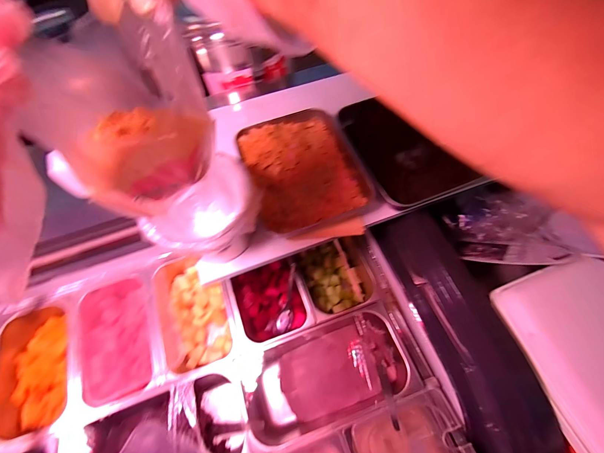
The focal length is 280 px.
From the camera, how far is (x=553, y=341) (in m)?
0.403

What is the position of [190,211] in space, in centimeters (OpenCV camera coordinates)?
(-18.9, -2.5, 47.6)

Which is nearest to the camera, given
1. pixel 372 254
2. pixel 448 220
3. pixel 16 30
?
pixel 16 30

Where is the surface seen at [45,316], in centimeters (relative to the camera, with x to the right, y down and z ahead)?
(-61.5, 21.6, 67.6)

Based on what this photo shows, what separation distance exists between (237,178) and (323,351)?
1.333 ft

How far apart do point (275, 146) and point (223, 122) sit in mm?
380

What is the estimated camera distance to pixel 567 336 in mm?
395

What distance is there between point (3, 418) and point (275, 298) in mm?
564

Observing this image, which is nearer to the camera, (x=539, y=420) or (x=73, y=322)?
(x=539, y=420)

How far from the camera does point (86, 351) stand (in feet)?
1.913

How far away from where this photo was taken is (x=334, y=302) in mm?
684

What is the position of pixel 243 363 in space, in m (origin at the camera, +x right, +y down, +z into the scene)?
(-0.115, 0.271, 0.553)

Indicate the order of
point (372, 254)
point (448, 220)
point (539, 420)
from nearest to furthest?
point (539, 420), point (448, 220), point (372, 254)

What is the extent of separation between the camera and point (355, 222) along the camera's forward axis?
1.574 ft

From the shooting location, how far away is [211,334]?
0.660 metres

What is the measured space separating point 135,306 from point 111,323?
0.068 meters

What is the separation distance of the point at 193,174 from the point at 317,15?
0.177 m

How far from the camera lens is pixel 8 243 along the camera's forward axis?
0.437 ft

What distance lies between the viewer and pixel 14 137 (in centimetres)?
15.5

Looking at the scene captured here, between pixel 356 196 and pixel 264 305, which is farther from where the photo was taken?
pixel 264 305

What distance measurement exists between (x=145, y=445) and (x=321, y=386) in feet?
1.088

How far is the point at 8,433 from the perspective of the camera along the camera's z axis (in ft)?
1.780

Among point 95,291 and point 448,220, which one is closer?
point 448,220
